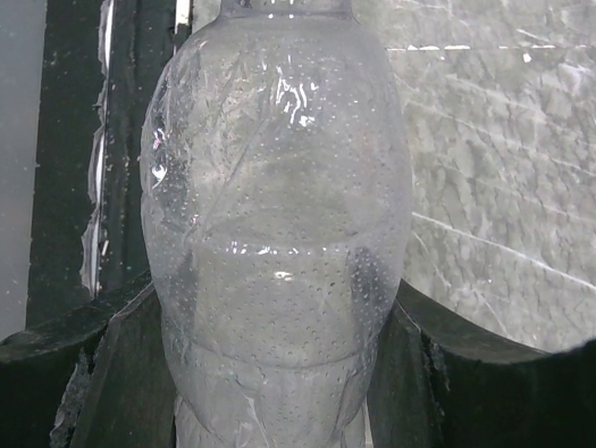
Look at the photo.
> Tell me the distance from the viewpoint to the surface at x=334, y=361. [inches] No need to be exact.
about 3 inches
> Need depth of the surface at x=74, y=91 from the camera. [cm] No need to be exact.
about 34 centimetres
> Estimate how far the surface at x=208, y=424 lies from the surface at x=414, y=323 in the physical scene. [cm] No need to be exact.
about 4 centimetres
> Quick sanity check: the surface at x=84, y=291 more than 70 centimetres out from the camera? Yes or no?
no
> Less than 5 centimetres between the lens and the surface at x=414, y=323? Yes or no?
no
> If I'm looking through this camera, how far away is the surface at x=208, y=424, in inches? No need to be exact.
about 3 inches
